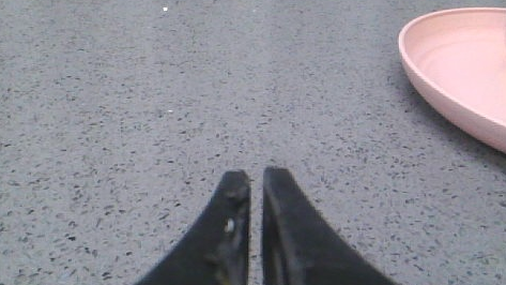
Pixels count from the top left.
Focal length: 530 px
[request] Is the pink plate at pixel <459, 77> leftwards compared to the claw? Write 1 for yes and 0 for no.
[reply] 0
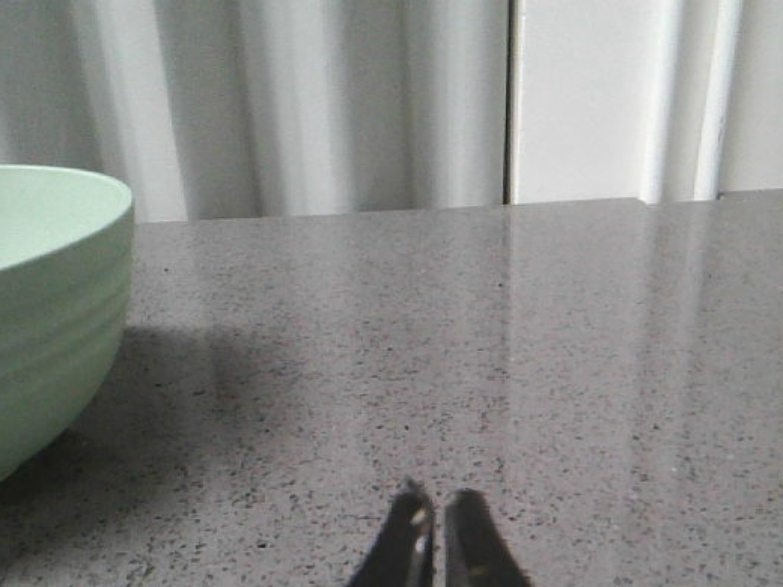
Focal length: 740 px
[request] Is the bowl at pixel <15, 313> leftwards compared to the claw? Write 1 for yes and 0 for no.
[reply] 1
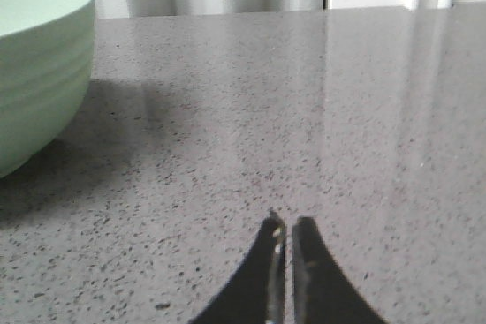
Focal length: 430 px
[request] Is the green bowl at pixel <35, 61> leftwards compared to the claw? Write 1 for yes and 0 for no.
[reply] 1
